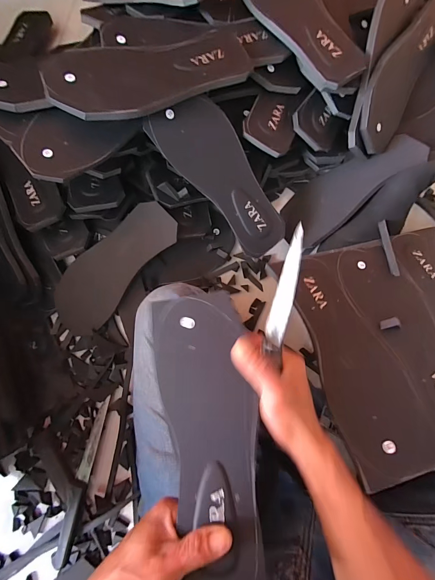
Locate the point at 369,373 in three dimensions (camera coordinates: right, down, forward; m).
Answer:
(0.166, 0.091, 0.323)

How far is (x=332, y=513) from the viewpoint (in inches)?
10.55

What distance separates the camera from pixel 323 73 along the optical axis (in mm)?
407

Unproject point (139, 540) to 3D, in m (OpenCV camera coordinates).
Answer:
(-0.066, 0.212, 0.249)

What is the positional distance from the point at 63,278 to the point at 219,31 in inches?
17.05

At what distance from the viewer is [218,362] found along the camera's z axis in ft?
0.985

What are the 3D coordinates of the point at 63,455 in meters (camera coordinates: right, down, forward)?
(-0.259, 0.278, 0.496)

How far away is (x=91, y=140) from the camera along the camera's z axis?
368 millimetres

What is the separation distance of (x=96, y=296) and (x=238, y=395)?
0.315 meters

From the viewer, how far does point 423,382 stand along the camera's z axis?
32.6 centimetres

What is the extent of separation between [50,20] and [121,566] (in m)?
0.833

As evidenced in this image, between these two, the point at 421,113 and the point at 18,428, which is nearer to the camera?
the point at 18,428

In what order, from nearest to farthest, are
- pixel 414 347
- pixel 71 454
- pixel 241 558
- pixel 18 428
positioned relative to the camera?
pixel 241 558 < pixel 414 347 < pixel 18 428 < pixel 71 454

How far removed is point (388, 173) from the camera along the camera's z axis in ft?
1.510

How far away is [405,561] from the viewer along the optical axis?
247mm

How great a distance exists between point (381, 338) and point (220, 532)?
263mm

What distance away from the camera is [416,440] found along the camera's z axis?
0.290 m

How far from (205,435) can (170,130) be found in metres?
0.371

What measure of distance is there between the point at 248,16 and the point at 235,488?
592 mm

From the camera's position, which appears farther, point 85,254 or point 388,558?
point 85,254

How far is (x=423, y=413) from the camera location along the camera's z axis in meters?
0.308

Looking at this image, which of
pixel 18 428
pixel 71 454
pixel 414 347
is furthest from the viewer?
pixel 71 454

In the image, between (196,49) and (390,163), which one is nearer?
(196,49)
